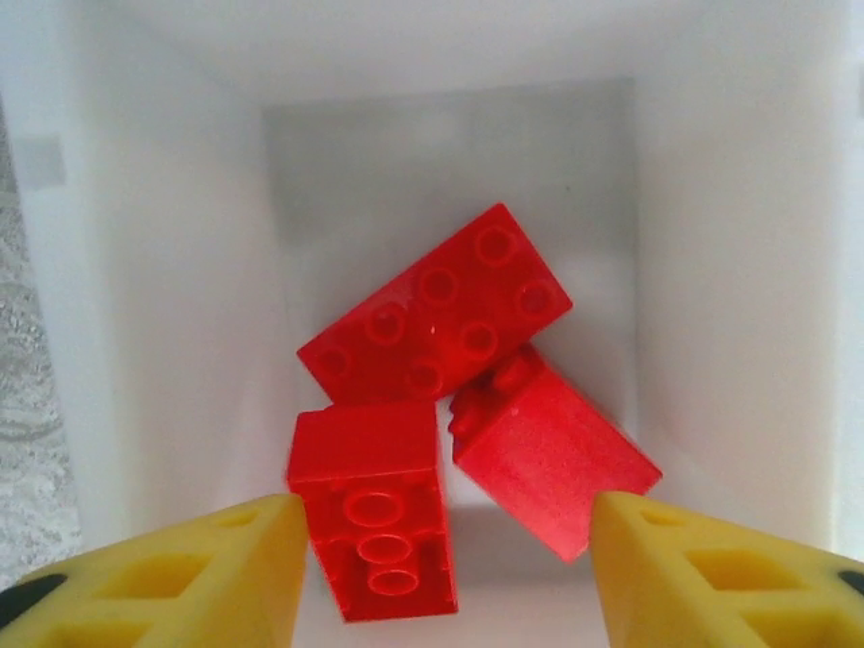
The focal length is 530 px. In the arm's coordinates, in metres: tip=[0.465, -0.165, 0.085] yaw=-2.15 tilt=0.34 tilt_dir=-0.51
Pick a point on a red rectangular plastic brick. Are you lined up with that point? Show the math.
Red rectangular plastic brick: at (365, 493)
Where the gripper would land: (449, 461)
Error right in the image ~ -0.015 m
Error up in the image ~ 0.003 m
Image right, in the arm's axes = (cos(yaw), sin(yaw)) = (cos(-2.15), sin(-2.15)) = (-0.547, -0.837)
Image up, in the arm's axes = (-sin(yaw), cos(yaw)) = (0.837, -0.547)
Move = error right * image right + error up * image up = -0.015 * (-0.547, -0.837) + 0.003 * (0.837, -0.547) = (0.011, 0.011) m
Target = tip + move = (0.465, -0.165) + (0.011, 0.011) = (0.476, -0.154) m
Distance to move = sqrt(0.011**2 + 0.011**2) = 0.016 m
Lined up (within 0.02 m)? 0.016 < 0.02, so yes
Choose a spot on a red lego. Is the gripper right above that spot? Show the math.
Red lego: at (481, 293)
Where the gripper would land: (449, 461)
Error right in the image ~ 0.008 m
Error up in the image ~ 0.039 m
Image right, in the arm's axes = (cos(yaw), sin(yaw)) = (cos(-2.15), sin(-2.15)) = (-0.547, -0.837)
Image up, in the arm's axes = (-sin(yaw), cos(yaw)) = (0.837, -0.547)
Move = error right * image right + error up * image up = 0.008 * (-0.547, -0.837) + 0.039 * (0.837, -0.547) = (0.028, -0.028) m
Target = tip + move = (0.465, -0.165) + (0.028, -0.028) = (0.493, -0.193) m
Distance to move = sqrt(0.028**2 + (-0.028)**2) = 0.040 m
Lined up (within 0.02 m)? 0.040 >= 0.02, so no
